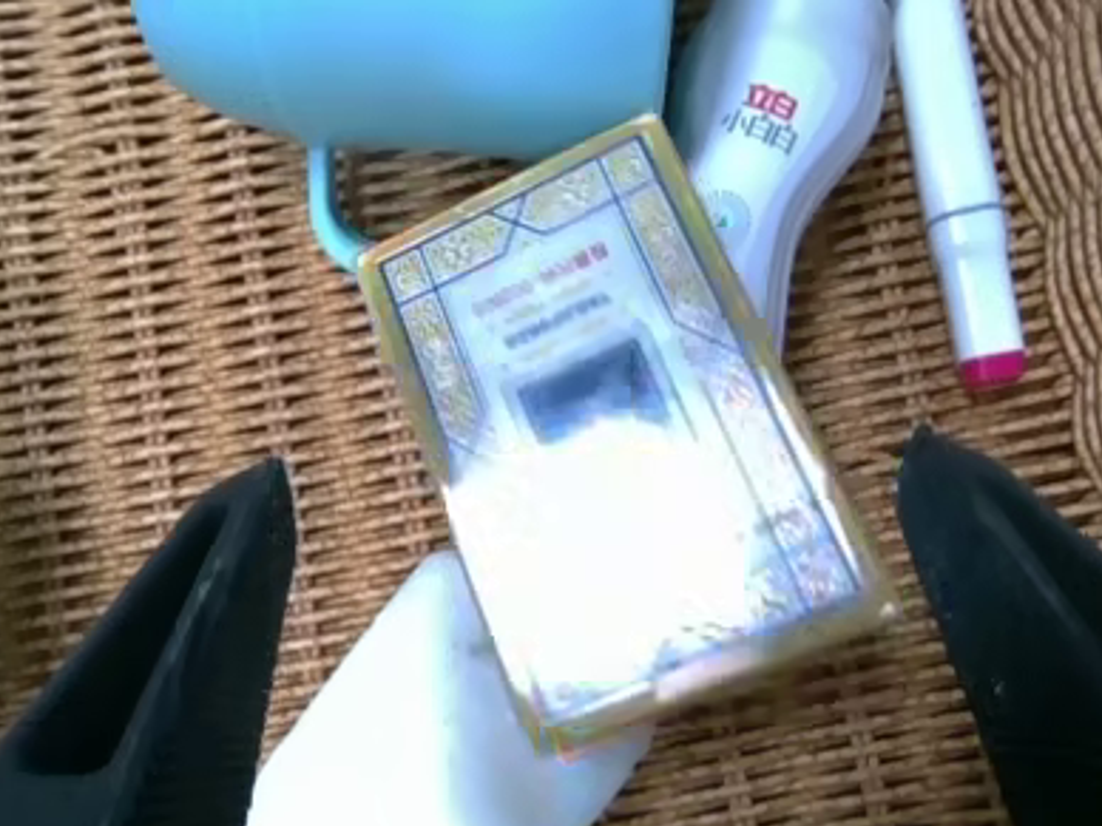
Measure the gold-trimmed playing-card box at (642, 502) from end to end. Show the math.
Actual span ≈ 8.9 cm
Opposite edges: (507, 183), (722, 690)
Span in pixels = √((722 − 507)² + (690 − 183)²) = 551 px
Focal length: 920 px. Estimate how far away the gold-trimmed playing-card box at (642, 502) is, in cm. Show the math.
Depth = focal length × actual span / span in pixels = 920 × 8.9 / 551 = 14.9 cm
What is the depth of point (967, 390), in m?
0.20
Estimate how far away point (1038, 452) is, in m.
0.20
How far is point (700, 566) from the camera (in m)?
0.14
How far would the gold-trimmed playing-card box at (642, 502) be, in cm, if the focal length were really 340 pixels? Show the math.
Depth = focal length × actual span / span in pixels = 340 × 8.9 / 551 = 5.5 cm
